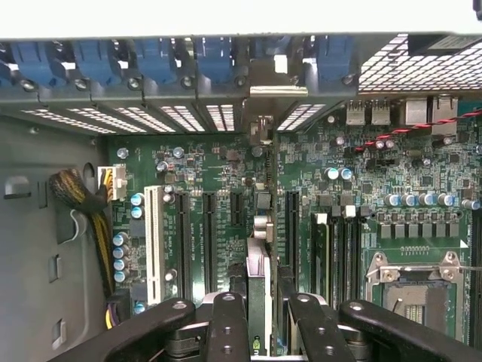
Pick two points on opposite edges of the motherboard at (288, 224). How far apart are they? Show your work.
Actual size ≈ 27.6 cm
Opposite edges: (113, 220), (472, 230)
Size in the image = √((472 - 113)² + (230 - 220)²) = 359 px
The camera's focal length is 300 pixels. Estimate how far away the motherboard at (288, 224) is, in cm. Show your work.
Depth = focal length × actual size / size in the image = 300 × 27.6 / 359 = 23.1 cm
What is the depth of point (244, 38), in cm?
10.7
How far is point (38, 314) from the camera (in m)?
0.15
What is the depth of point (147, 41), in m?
0.10
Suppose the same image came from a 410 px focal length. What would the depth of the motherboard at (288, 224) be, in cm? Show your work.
Depth = focal length × actual size / size in the image = 410 × 27.6 / 359 = 31.5 cm
